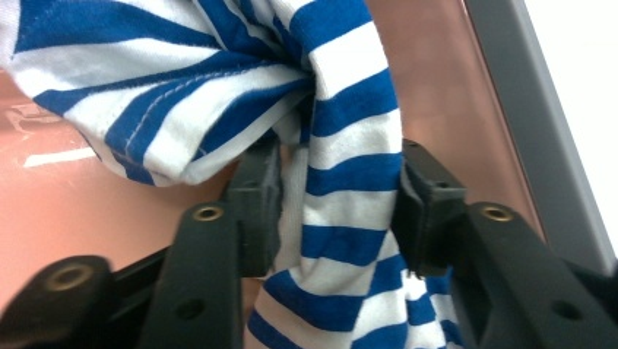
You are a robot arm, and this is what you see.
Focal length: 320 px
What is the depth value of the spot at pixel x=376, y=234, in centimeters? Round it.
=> I'd say 8 centimeters.
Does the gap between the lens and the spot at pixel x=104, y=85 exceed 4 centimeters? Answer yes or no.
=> yes
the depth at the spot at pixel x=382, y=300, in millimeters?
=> Approximately 90 millimeters.
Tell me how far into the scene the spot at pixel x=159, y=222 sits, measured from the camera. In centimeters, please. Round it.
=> 13 centimeters or so.
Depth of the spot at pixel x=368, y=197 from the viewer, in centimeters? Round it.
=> The spot at pixel x=368, y=197 sits about 8 centimeters away.
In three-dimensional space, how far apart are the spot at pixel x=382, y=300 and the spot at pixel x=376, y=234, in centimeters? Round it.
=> Roughly 2 centimeters.
